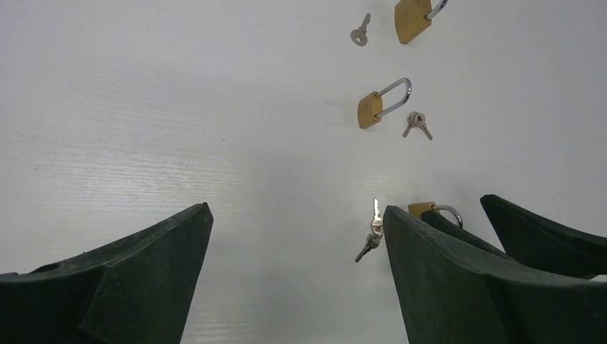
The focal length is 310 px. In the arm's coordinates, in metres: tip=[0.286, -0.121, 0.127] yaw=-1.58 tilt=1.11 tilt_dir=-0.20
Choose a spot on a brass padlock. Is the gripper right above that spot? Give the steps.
Brass padlock: pixel (371, 111)
Going straight down, the gripper lands at: (250, 219)
Offset right in the image: about 0.106 m
Offset up in the image: about 0.104 m
Image right, in the arm's axes = (cos(yaw), sin(yaw)) = (cos(-1.58), sin(-1.58)) = (-0.009, -1.000)
Image up, in the arm's axes = (-sin(yaw), cos(yaw)) = (1.000, -0.009)
Move = offset right * image right + offset up * image up = 0.106 * (-0.009, -1.000) + 0.104 * (1.000, -0.009) = (0.103, -0.107) m
Goal = tip + move = (0.286, -0.121) + (0.103, -0.107) = (0.389, -0.228) m
Distance to move = sqrt(0.103^2 + (-0.107)^2) = 0.149 m
Lined up (within 0.02 m)? 0.149 >= 0.02, so no
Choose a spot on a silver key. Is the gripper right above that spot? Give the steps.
Silver key: pixel (359, 32)
Going straight down, the gripper lands at: (250, 219)
Offset right in the image: about 0.107 m
Offset up in the image: about 0.202 m
Image right, in the arm's axes = (cos(yaw), sin(yaw)) = (cos(-1.58), sin(-1.58)) = (-0.009, -1.000)
Image up, in the arm's axes = (-sin(yaw), cos(yaw)) = (1.000, -0.009)
Move = offset right * image right + offset up * image up = 0.107 * (-0.009, -1.000) + 0.202 * (1.000, -0.009) = (0.201, -0.109) m
Goal = tip + move = (0.286, -0.121) + (0.201, -0.109) = (0.487, -0.230) m
Distance to move = sqrt(0.201^2 + (-0.109)^2) = 0.229 m
Lined up (within 0.02 m)? 0.229 >= 0.02, so no
